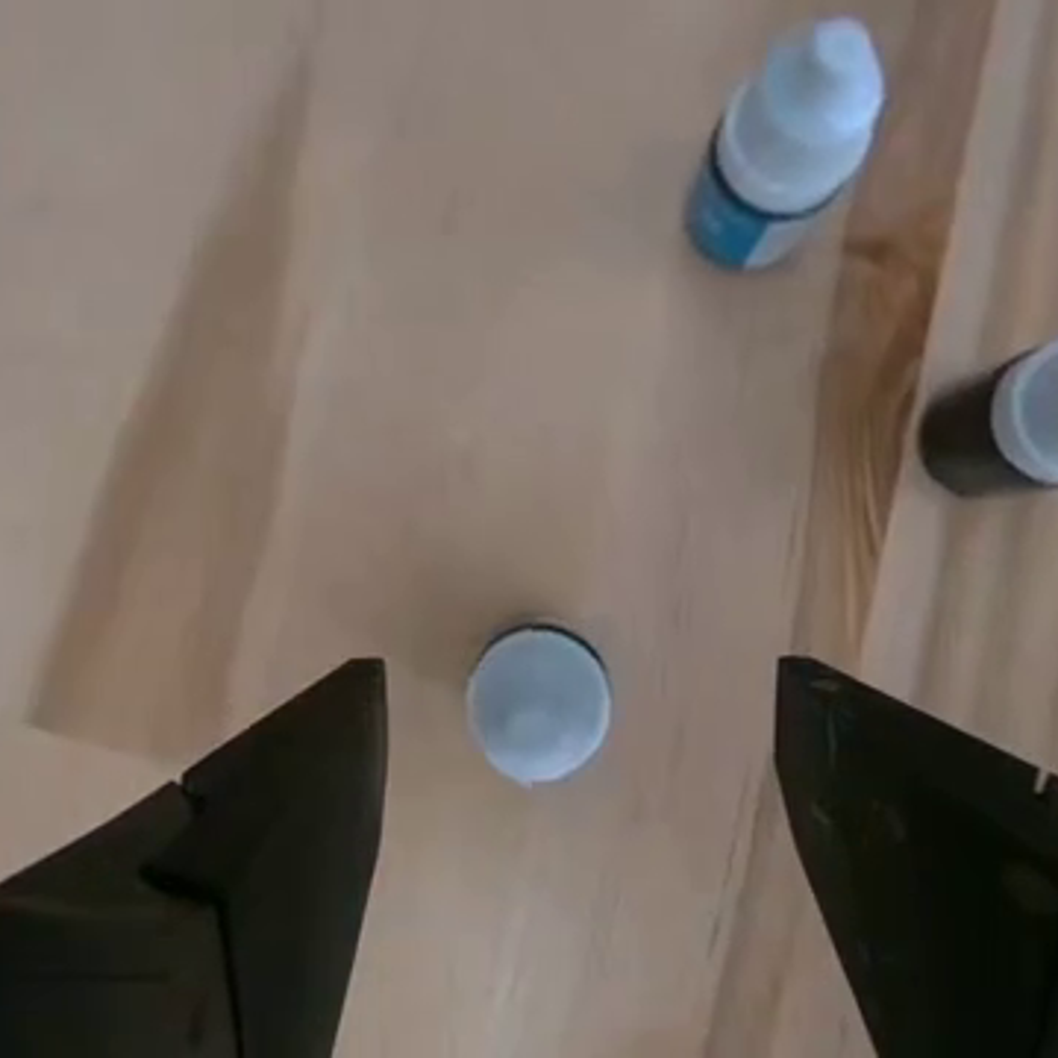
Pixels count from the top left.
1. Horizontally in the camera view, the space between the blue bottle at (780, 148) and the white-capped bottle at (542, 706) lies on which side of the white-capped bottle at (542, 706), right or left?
right
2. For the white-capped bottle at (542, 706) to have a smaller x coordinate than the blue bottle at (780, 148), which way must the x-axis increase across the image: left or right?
right
